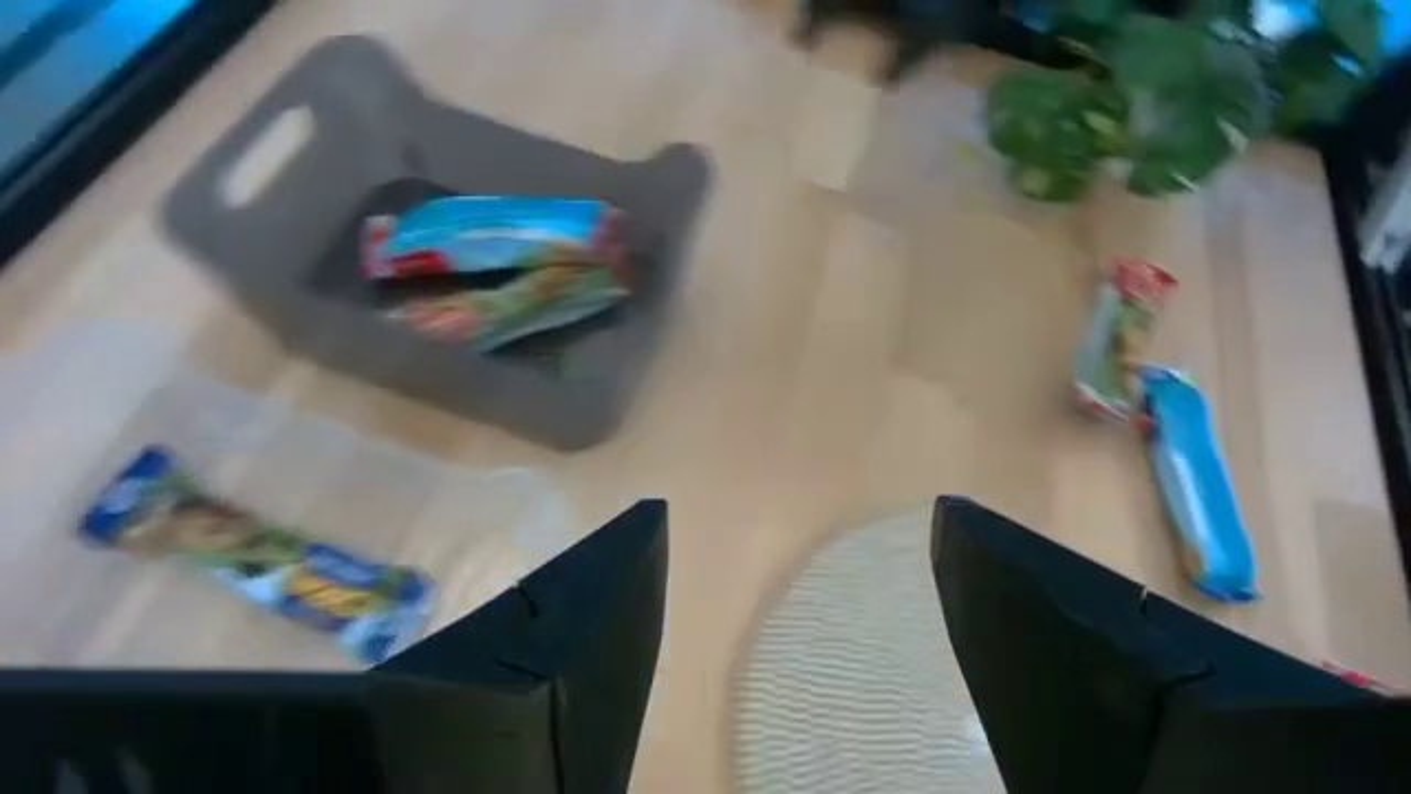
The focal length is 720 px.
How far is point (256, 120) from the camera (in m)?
0.309
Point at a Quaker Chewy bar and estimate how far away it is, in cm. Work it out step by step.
Pixel: (360, 598)
Opposite edges: (108, 485), (422, 626)
Apparent size = sqrt((422 - 108)**2 + (626 - 485)**2) = 344 px
Physical size ~ 13.6 cm
Distance from the camera = focal length * physical size / apparent size = 720 * 13.6 / 344 = 28.5 cm
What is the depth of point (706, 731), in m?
0.288
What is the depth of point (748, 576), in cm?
31.9
